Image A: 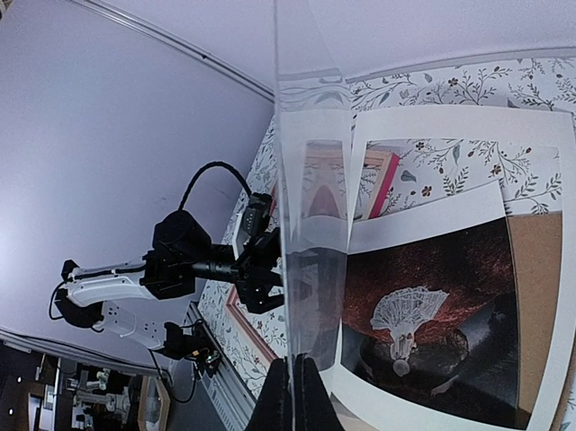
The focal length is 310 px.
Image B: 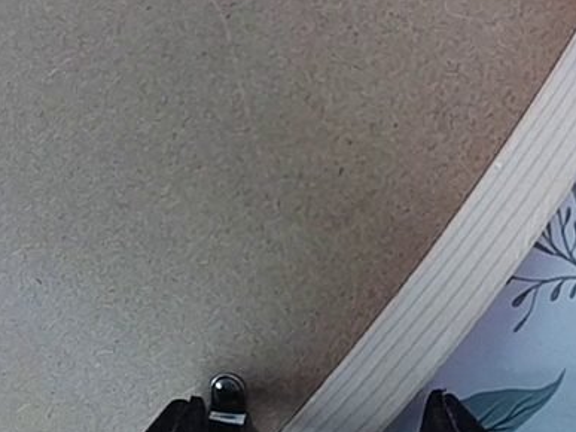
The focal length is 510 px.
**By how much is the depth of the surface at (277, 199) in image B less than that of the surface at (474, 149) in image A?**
25.3 centimeters

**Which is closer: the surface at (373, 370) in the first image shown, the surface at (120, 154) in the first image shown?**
The surface at (373, 370) in the first image shown

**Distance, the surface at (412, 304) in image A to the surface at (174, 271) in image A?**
34.5 centimeters

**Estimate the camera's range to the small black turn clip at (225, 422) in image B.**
10.6 centimeters

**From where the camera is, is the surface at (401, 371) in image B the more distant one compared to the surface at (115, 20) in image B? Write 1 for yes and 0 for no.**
0

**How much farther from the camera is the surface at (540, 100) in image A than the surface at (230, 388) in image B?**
18.2 centimeters

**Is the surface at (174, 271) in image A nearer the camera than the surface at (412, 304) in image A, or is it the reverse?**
The surface at (412, 304) in image A

